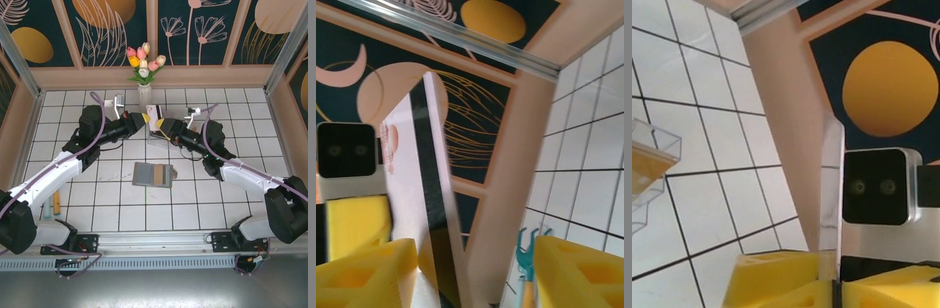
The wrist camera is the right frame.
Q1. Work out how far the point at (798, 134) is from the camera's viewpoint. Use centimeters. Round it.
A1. 80

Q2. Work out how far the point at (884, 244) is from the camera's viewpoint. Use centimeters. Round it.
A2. 21

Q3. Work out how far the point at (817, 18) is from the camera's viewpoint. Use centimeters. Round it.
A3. 78

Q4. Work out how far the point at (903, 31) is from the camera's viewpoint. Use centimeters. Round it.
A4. 70

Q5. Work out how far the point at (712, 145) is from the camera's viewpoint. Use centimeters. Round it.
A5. 58

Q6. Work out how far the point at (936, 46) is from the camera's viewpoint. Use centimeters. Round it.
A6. 68

